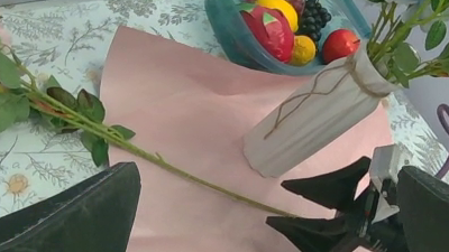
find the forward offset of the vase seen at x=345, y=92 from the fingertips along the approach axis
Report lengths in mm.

Approx. 266mm.

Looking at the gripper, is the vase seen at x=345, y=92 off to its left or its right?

Right.

